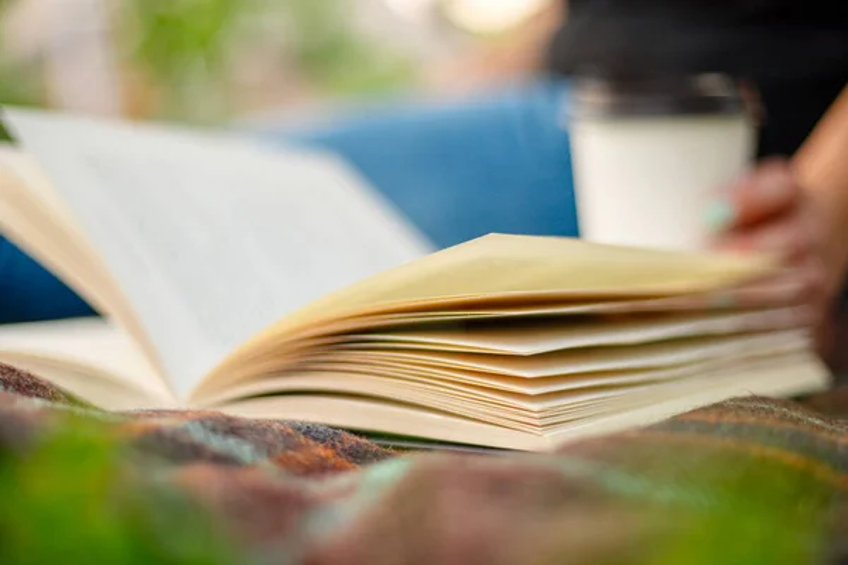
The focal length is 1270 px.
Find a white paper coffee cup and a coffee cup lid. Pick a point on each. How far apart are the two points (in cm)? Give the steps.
White paper coffee cup: at (656, 157), depth ≈ 61.2 cm
Coffee cup lid: at (656, 96), depth ≈ 60.9 cm
Gap in the image plane ≈ 2.9 cm
Depth gap = 61.2 - 60.9 = 0.3 cm
Total distance = sqrt(gap in the image plane^2 + depth gap^2) = sqrt(2.9^2 + 0.3^2) = 2.9 cm
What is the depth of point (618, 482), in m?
0.34
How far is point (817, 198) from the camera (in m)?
0.67
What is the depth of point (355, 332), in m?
0.44
